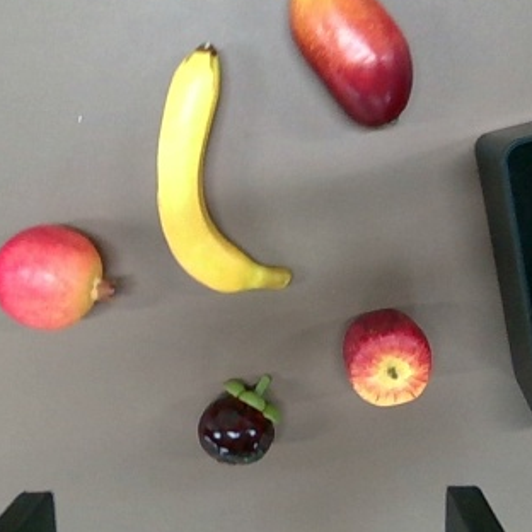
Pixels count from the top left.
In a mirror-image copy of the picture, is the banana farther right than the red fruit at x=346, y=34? yes
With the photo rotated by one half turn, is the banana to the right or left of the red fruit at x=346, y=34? right
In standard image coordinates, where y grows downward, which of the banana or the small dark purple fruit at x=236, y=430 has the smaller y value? the banana
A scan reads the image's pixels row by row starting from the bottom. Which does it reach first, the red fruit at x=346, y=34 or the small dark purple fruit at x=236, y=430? the small dark purple fruit
